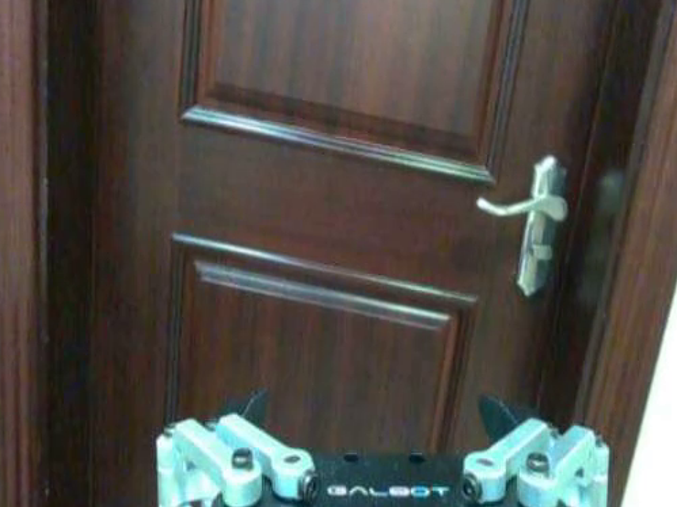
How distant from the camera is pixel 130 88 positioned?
0.583 meters

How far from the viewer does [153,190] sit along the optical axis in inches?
23.74

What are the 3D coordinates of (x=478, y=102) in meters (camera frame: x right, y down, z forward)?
(0.180, -0.146, 0.566)

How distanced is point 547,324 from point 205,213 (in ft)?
1.577

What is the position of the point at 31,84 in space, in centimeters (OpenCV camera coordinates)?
(-33.2, -13.7, 48.7)

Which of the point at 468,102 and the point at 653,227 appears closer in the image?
the point at 653,227

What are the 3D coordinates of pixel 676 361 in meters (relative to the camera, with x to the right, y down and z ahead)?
(0.393, 0.094, 0.499)

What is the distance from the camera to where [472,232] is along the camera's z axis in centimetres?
59.0

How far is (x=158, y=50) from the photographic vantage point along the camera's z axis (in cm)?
57.6

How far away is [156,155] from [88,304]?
0.183m

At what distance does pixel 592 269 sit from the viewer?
52.6cm

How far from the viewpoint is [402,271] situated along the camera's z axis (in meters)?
0.603

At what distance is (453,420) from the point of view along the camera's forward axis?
0.631m

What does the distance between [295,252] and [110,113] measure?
0.911 ft

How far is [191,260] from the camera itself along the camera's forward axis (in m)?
0.616

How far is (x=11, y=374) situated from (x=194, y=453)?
0.531 m

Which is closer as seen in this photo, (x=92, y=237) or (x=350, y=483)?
(x=350, y=483)

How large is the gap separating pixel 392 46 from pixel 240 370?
0.394 meters

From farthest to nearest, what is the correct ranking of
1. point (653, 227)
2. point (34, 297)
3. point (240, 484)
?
1. point (34, 297)
2. point (653, 227)
3. point (240, 484)

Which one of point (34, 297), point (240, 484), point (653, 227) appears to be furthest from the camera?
point (34, 297)

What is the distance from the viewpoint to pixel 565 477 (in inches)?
4.82

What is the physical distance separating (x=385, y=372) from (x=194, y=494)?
49.4cm

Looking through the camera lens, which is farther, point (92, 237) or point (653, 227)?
point (92, 237)
